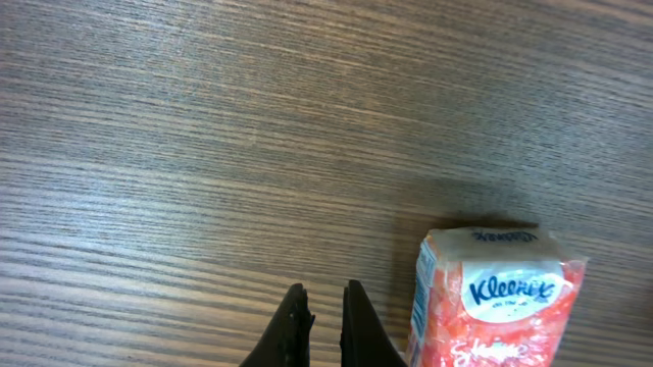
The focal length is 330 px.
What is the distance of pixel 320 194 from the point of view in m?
0.128

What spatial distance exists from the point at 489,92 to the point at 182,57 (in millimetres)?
106

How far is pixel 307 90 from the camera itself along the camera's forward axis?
0.372 feet

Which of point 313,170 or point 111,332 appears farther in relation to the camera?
point 111,332

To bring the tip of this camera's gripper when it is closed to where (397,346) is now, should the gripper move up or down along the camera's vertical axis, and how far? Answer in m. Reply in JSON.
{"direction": "down", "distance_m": 0.045}

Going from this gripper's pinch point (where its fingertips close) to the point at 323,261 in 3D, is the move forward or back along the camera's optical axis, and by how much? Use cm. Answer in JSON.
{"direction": "forward", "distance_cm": 4.4}

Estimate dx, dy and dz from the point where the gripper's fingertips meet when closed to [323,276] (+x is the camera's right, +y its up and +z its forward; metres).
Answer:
(-0.001, -0.006, 0.046)

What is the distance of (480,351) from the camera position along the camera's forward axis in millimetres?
123

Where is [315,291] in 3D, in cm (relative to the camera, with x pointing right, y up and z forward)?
(-0.5, -4.7, 14.4)

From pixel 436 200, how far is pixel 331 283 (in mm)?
57

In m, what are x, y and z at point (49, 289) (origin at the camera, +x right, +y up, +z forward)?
(-0.116, -0.044, 0.136)

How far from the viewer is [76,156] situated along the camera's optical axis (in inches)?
4.61

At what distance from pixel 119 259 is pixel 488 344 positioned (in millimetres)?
147

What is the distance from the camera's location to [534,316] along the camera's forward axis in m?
0.120

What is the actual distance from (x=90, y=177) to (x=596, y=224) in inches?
8.02

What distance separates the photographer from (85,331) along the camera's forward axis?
14.5 centimetres

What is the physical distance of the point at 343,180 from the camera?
126 millimetres

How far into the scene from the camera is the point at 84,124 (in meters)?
0.113

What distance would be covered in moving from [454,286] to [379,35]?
0.089 metres

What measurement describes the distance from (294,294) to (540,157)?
0.107 m

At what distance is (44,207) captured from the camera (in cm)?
12.3

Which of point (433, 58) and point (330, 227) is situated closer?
point (433, 58)

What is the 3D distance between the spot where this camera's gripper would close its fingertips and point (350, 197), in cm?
4.5

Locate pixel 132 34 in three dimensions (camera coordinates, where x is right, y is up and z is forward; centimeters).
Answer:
(-6.2, 4.8, 10.4)

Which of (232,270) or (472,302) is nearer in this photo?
(472,302)
